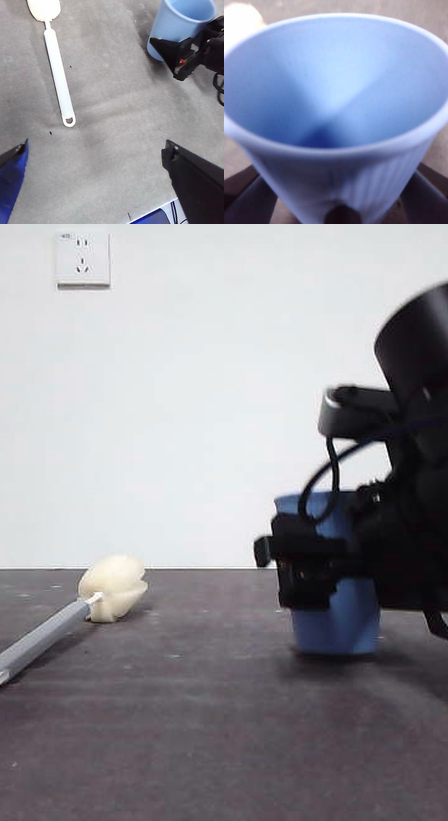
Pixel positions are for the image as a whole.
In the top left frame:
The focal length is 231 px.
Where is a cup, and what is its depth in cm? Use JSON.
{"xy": [180, 17], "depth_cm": 34.1}
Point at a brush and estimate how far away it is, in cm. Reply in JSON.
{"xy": [57, 70], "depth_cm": 36.4}
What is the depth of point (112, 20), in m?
0.47
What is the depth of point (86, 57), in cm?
41.3
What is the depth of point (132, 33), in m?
0.46
